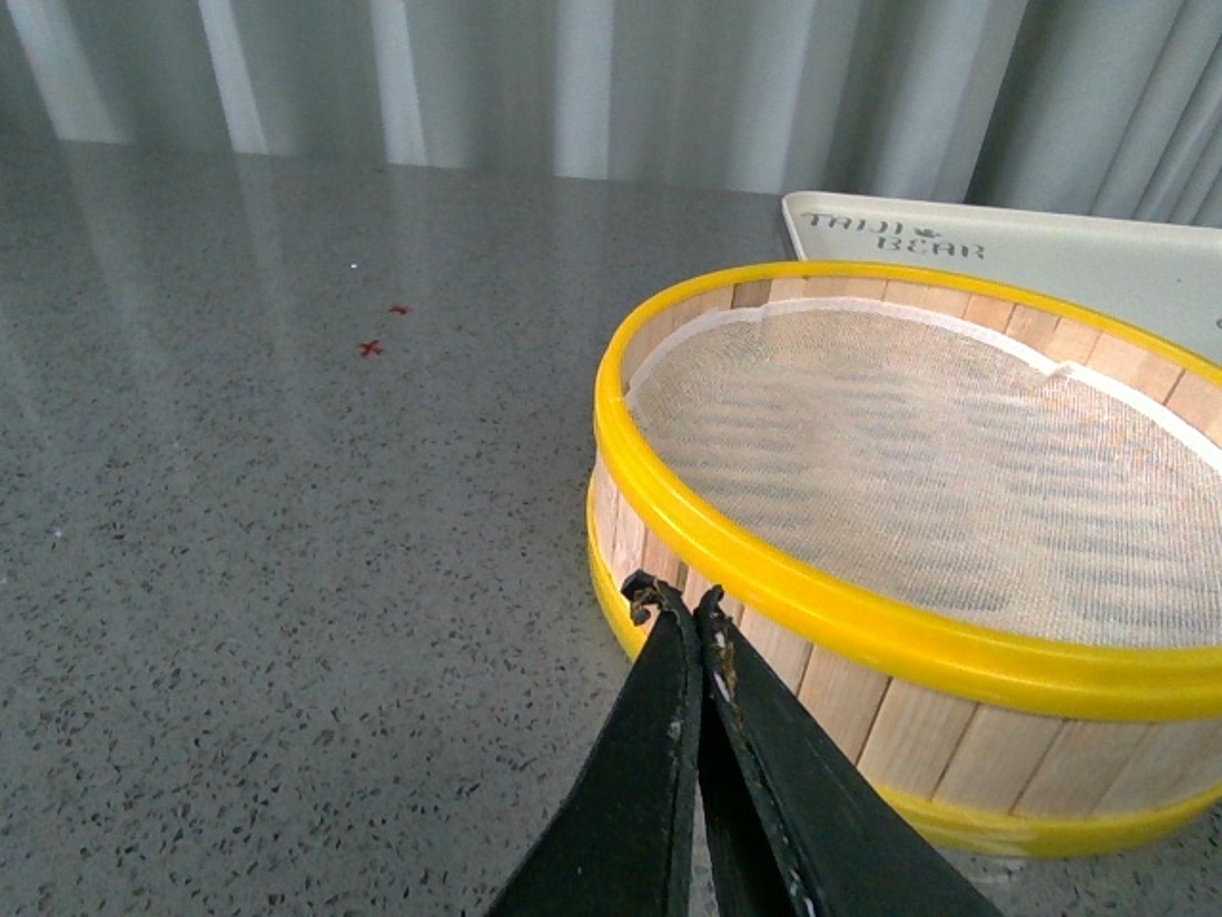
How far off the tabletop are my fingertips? 9.9 cm
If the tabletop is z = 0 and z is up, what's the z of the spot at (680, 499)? 6.5 cm
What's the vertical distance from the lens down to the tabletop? 17.4 cm
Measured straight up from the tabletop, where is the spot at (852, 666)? 4.9 cm
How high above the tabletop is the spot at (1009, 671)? 6.1 cm
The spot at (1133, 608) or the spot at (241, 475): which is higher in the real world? the spot at (1133, 608)
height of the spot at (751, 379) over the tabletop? 3.4 cm
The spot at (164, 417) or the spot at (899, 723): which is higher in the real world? the spot at (899, 723)
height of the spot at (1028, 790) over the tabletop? 2.5 cm
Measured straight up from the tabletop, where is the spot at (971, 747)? 3.6 cm
